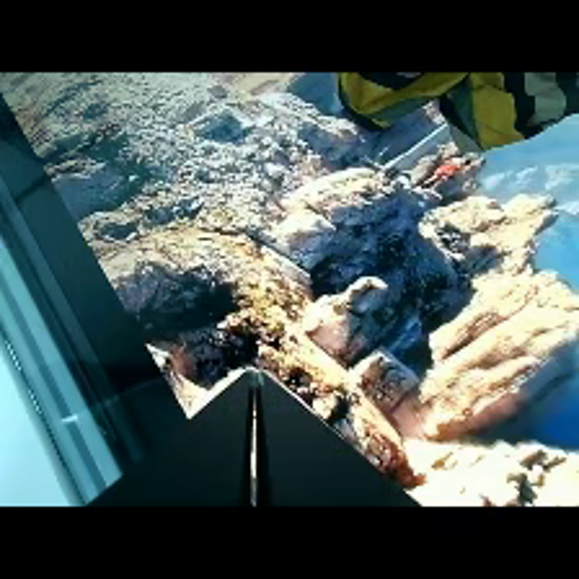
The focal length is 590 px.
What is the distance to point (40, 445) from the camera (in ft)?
1.49

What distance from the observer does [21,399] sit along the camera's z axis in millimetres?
471

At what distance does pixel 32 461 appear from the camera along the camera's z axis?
0.45m

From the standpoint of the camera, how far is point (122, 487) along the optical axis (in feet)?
0.46

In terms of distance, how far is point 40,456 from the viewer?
17.81 inches
